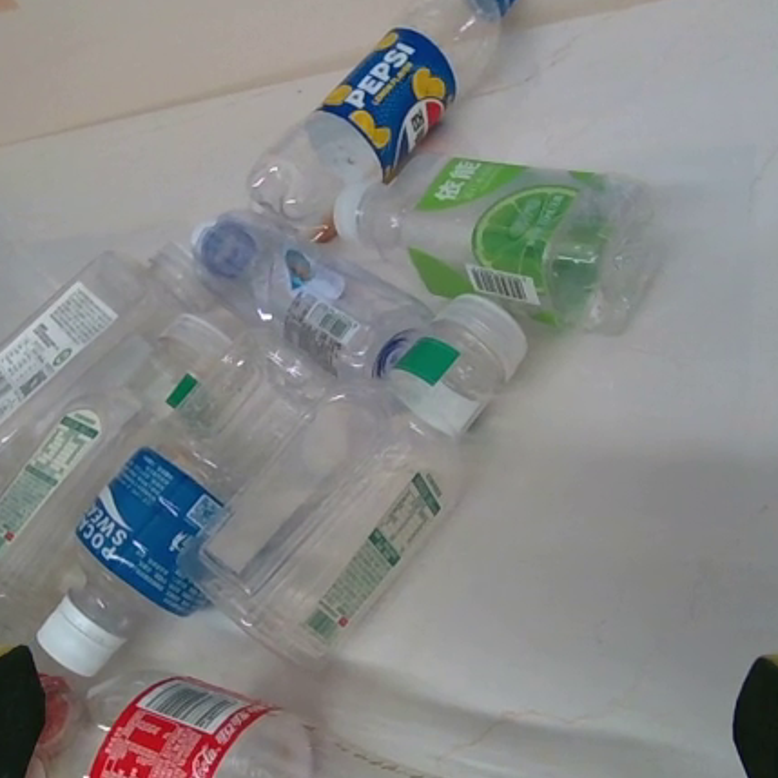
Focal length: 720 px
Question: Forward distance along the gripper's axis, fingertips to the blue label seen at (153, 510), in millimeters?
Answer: 166 mm.

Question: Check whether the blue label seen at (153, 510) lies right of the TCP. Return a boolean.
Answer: False

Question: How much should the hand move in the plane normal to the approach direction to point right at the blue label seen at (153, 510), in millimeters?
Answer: 91 mm left, 82 mm down.

